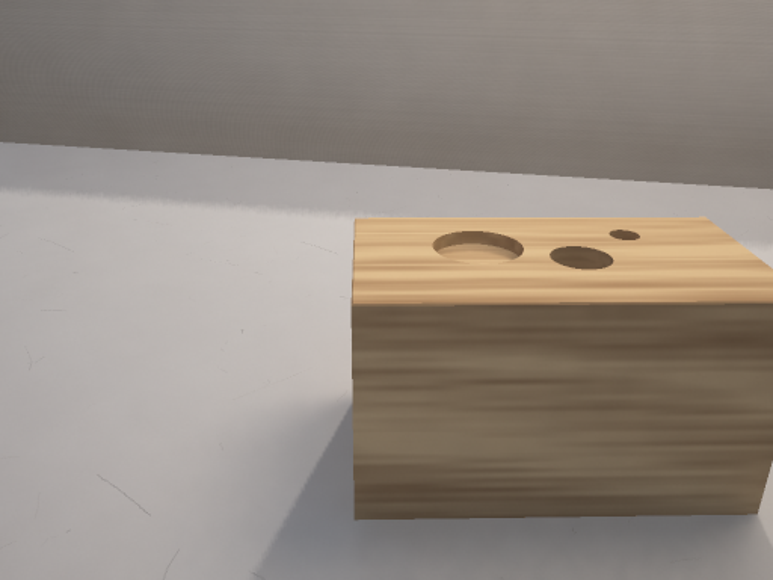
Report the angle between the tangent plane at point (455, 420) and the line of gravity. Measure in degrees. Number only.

0

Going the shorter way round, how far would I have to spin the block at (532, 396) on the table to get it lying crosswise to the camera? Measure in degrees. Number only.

2

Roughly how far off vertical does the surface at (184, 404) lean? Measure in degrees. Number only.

90

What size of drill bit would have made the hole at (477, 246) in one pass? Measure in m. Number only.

0.030

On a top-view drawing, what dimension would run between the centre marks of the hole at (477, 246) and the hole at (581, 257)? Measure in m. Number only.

0.033

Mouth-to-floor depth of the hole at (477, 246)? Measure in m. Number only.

0.005

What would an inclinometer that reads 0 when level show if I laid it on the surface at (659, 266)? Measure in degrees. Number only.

0

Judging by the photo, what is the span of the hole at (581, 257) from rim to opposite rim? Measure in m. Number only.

0.020

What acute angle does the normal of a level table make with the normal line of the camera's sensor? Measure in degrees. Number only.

65

